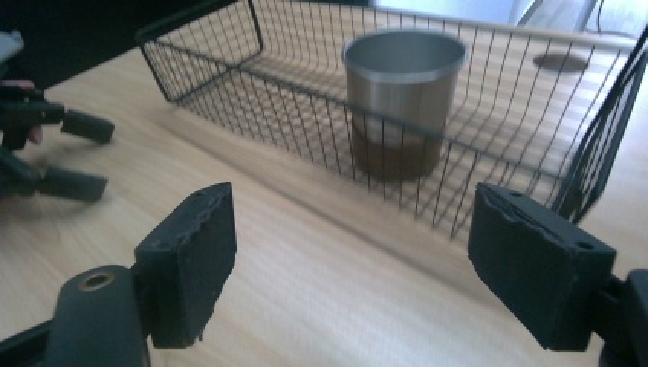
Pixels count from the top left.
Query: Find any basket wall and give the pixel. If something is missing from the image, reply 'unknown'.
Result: (252, 92)
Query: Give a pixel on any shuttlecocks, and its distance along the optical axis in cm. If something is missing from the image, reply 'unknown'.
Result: unknown
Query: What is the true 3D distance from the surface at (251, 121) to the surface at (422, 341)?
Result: Approx. 24.8 centimeters
